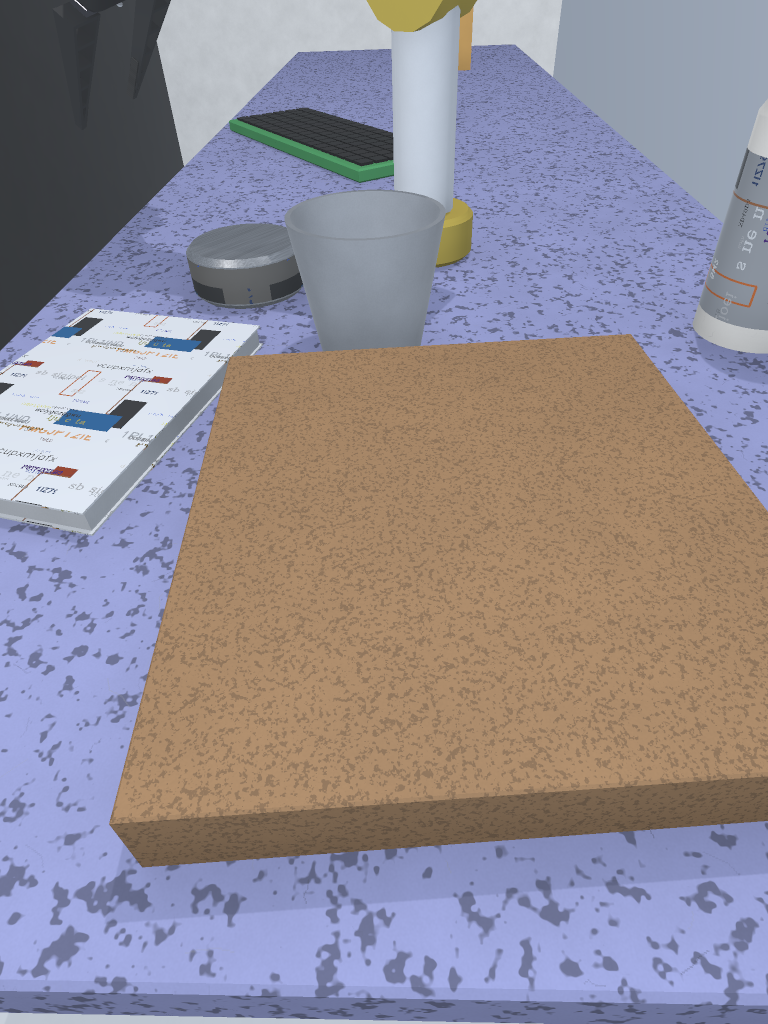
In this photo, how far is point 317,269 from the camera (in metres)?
0.342

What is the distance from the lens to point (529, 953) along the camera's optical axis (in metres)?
0.160

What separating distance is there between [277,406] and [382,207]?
171 millimetres

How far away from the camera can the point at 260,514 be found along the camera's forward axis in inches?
9.52

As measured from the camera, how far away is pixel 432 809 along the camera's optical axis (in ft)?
0.535

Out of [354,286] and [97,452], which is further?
[354,286]

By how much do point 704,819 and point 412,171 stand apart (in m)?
0.453

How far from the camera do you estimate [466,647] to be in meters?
0.193

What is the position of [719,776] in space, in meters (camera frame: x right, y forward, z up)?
(0.086, 0.161, -0.068)

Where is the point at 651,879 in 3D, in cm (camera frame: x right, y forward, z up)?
(7.3, 17.2, -10.0)

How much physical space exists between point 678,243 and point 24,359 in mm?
501

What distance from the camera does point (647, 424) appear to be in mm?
278

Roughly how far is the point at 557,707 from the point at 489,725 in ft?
0.067

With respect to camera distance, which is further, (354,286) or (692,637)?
(354,286)

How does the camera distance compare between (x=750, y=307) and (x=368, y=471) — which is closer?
(x=368, y=471)

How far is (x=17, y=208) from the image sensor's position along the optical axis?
3.376 feet

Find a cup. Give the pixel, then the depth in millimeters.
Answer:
(367, 272), 333 millimeters

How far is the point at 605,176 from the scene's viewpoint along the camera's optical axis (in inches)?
26.81

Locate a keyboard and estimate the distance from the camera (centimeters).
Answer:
(324, 141), 77.3 centimeters
